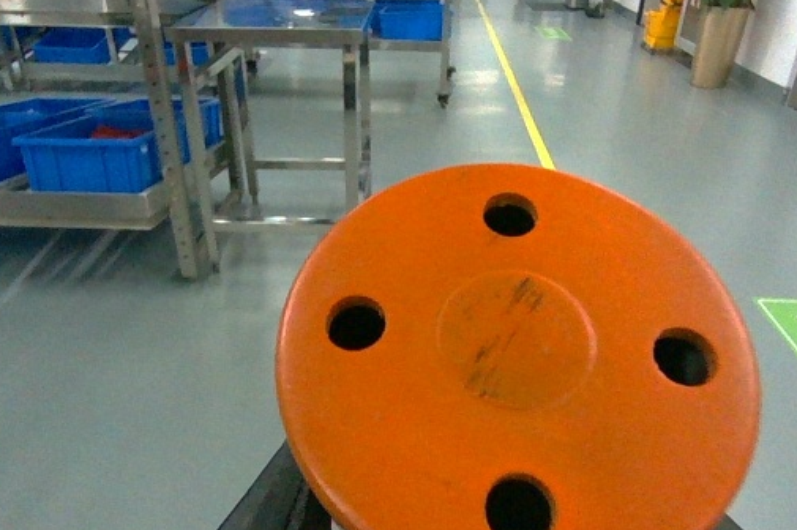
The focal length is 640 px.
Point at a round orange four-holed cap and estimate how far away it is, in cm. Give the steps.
Pixel: (518, 374)
Opposite edges: (307, 264), (724, 507)
Size in pixels = sqrt((724 - 307)^2 + (507 - 264)^2) = 483 px
Physical size ≈ 4.9 cm
Depth = focal length * physical size / size in pixels = 640 * 4.9 / 483 = 6.5 cm
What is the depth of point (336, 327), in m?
0.07
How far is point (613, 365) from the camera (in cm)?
6.4
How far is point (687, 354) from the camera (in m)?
0.07
